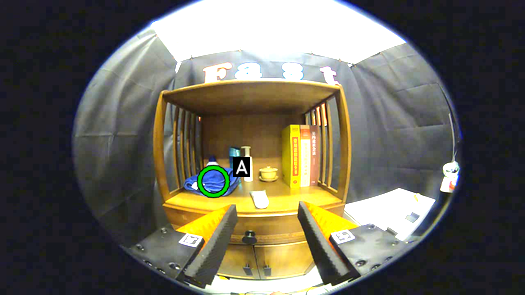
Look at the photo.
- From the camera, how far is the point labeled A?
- 15.8 inches
